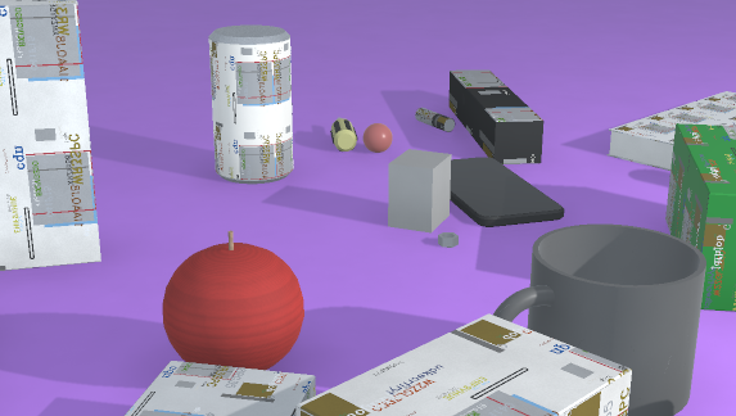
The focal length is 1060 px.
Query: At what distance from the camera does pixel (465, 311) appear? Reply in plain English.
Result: The range from the camera to pixel (465, 311) is 65.0 cm.
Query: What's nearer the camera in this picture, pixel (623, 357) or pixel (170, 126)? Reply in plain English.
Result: Comparing how far pixel (623, 357) and pixel (170, 126) are from the camera, the nearer is pixel (623, 357).
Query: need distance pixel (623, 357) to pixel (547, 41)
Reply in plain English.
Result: As the crow flies, pixel (623, 357) to pixel (547, 41) is 105.4 cm.
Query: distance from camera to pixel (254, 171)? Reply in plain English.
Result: Pixel (254, 171) sits 87.8 cm from the camera.
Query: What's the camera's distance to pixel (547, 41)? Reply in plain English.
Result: Pixel (547, 41) lies at roughly 150.9 cm from the camera.
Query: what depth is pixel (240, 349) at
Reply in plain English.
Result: The z-distance from the camera to pixel (240, 349) is 53.9 cm.
